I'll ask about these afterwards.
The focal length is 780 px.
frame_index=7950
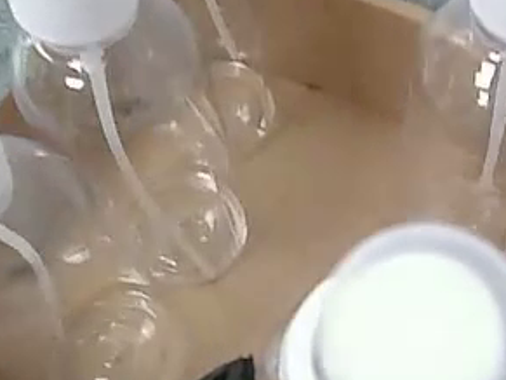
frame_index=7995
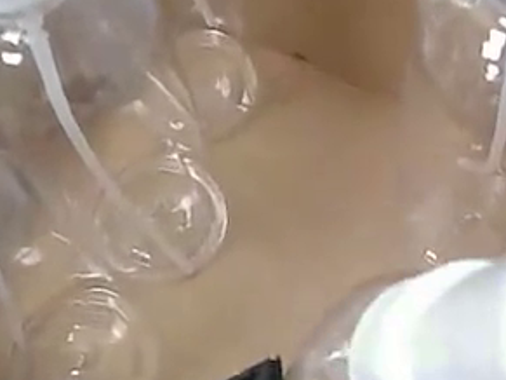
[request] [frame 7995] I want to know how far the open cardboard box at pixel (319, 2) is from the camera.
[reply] 0.244 m
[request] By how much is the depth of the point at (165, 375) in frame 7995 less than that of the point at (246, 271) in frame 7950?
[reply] 0.036 m
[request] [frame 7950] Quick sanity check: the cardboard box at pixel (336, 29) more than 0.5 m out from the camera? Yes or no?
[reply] No
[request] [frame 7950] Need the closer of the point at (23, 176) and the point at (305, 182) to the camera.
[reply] The point at (23, 176)
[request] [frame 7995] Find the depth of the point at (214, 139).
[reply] 0.260 m
